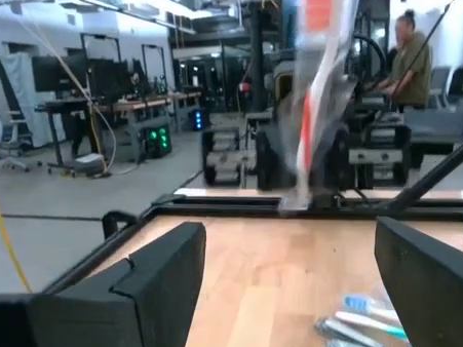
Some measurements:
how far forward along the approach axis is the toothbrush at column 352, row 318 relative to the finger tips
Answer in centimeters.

19.9

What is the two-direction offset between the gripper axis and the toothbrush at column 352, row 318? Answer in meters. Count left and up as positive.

(-0.096, -0.232)

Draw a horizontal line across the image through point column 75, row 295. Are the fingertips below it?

no

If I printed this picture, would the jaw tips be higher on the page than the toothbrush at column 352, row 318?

yes

